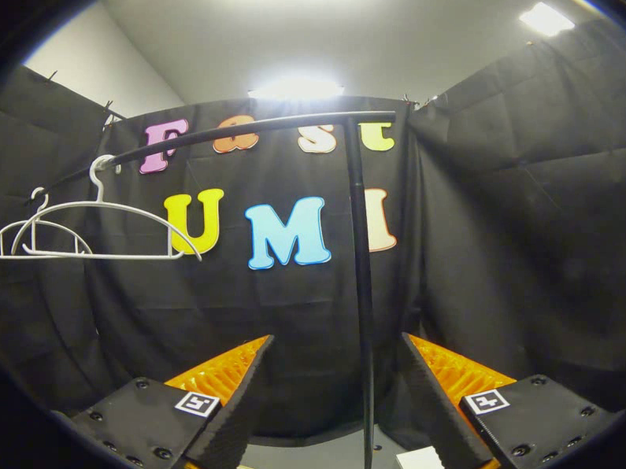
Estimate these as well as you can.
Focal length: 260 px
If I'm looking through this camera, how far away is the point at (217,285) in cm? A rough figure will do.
102
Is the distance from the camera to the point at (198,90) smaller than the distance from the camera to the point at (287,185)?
No.
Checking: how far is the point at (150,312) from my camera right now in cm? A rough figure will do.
98
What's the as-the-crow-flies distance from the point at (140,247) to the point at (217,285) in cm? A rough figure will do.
46
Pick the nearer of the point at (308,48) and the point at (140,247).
point at (140,247)
